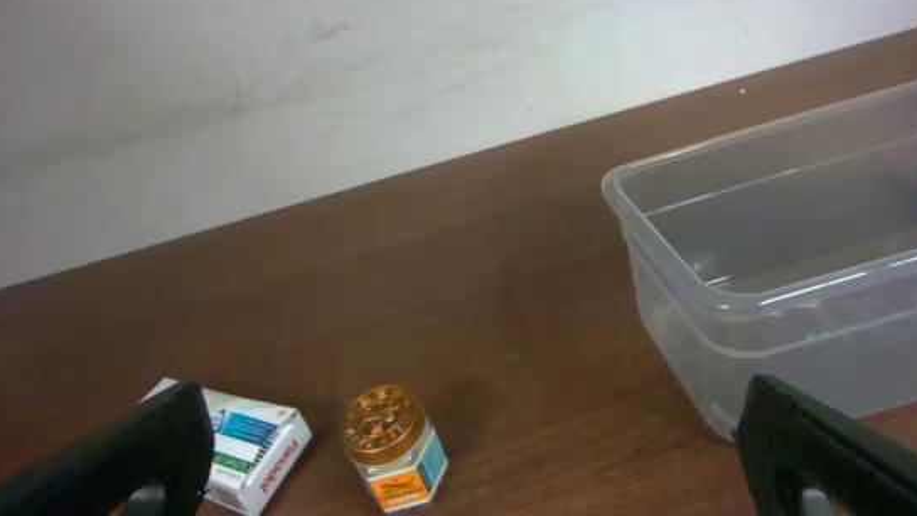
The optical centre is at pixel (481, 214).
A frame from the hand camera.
How would the fingertips need to move, in cm along the camera axes x right, y down, z forward, to reach the jar? Give x, y, z.

(-4.1, 6.8, 15.8)

the fingertips are the origin. camera axes are x right, y down, z forward. where is the yellow label, in cm?

(-3.7, 9.9, 16.7)

